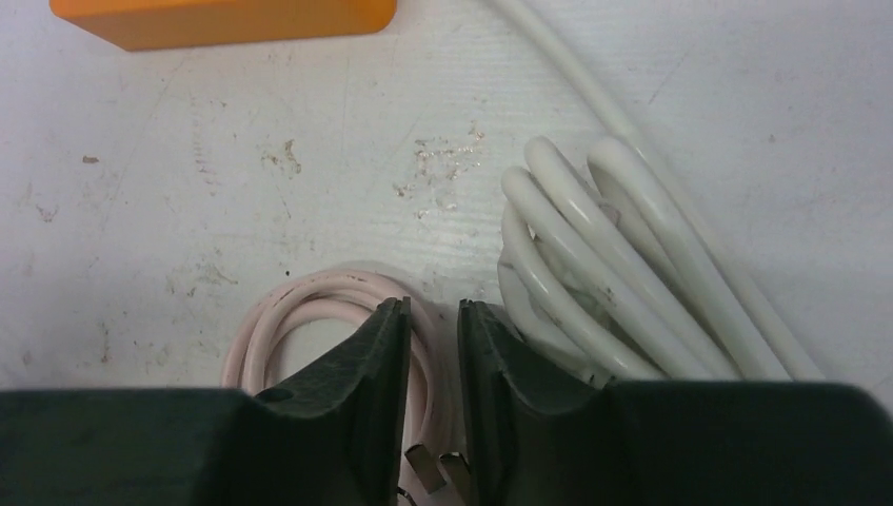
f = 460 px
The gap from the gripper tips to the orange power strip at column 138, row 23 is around 17.6 centimeters.
